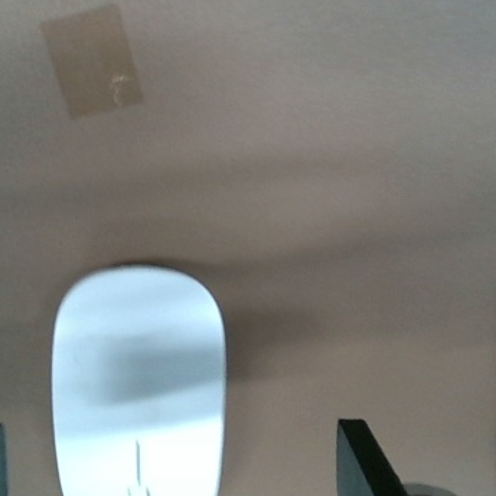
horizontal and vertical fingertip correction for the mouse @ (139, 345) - 13 mm left; 18 mm up
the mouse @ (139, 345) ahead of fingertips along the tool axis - 26 mm
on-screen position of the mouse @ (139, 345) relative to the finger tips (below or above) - above
